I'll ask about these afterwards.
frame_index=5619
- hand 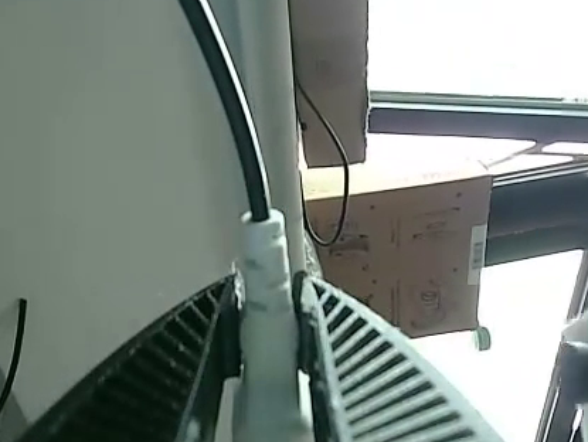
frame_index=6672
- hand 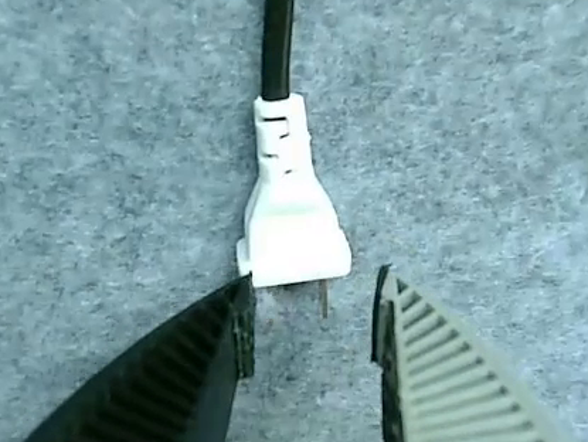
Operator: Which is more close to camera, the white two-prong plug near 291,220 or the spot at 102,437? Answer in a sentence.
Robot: The spot at 102,437 is in front.
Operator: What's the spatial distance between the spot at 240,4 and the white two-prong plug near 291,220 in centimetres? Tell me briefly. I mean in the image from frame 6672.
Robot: About 4.5 cm.
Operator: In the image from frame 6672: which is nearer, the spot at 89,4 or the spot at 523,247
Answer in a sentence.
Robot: The closer one is the spot at 89,4.
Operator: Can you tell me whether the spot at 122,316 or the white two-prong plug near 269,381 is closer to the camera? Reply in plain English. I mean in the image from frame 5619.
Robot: The white two-prong plug near 269,381, by the look of it.
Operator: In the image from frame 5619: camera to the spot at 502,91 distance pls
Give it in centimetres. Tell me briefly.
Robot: Approximately 102.3 cm.
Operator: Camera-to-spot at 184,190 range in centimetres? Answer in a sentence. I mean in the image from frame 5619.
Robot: Its depth is about 46.4 cm.
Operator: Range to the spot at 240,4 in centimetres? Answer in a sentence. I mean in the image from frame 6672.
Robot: The spot at 240,4 sits about 11.4 cm away.
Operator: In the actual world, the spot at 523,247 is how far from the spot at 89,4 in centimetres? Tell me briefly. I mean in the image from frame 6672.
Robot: Somewhere around 10.9 cm.
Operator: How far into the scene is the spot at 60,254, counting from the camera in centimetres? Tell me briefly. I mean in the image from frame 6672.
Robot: Roughly 13.7 cm.
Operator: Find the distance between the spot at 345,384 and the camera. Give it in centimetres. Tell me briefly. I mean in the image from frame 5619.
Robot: Estimated at 9.8 cm.
